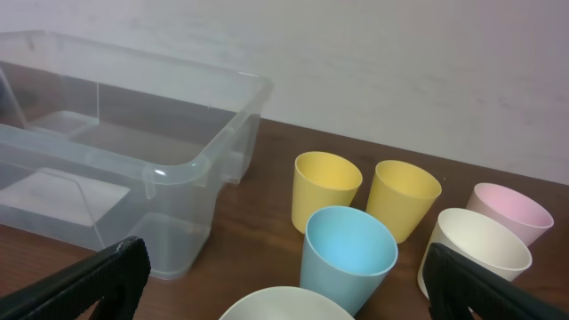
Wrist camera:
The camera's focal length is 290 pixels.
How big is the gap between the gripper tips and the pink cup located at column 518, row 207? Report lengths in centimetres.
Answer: 37.5
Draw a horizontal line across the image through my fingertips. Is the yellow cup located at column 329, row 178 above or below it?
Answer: above
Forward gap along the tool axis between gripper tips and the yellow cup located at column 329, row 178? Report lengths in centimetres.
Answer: 24.3
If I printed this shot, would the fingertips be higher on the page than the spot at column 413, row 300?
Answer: yes
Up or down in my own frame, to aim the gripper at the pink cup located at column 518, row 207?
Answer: down
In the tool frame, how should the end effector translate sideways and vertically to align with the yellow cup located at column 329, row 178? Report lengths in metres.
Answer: right: 0.057; down: 0.098
